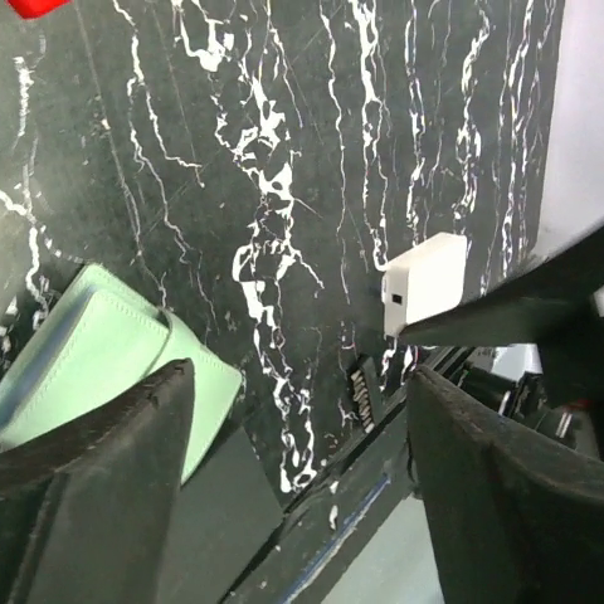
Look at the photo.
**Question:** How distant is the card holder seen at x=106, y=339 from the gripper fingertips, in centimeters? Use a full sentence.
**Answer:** Right now, the card holder seen at x=106, y=339 is 10.5 cm from the gripper tips.

